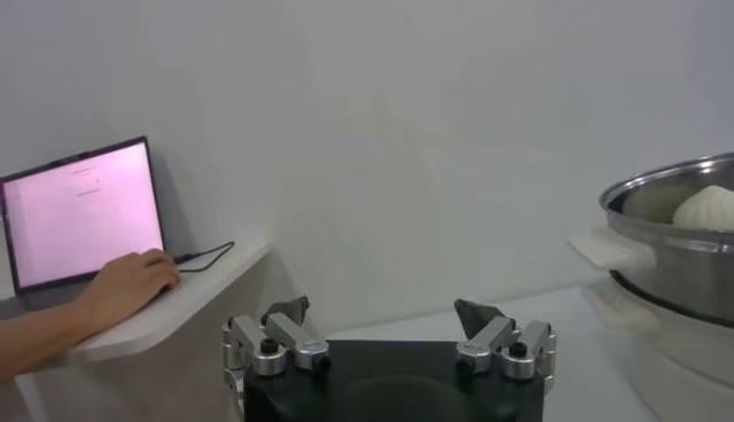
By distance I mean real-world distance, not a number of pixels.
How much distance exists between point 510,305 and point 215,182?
585 mm

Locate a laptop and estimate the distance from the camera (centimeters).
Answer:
(79, 211), 72.5 centimeters

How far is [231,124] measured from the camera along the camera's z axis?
0.69 metres

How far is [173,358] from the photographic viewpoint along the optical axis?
0.81 m

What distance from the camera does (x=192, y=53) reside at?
2.205ft

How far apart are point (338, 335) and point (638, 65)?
0.68 meters

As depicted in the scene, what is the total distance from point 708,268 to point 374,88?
1.655 ft

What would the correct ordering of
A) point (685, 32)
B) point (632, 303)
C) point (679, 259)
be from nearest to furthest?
point (679, 259) → point (632, 303) → point (685, 32)

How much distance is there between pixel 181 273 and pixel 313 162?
294 millimetres

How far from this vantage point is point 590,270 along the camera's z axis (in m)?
0.66

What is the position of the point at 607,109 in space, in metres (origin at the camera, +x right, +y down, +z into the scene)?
(0.383, -0.165, 0.601)

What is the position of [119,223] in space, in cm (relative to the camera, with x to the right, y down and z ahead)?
(-47.1, 2.0, 70.8)

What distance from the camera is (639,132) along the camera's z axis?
0.60m

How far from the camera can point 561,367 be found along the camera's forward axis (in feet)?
1.58

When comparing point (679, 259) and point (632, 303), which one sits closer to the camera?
point (679, 259)

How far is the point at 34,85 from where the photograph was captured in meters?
0.73

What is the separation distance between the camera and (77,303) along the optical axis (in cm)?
44.6

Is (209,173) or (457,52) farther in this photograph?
(209,173)
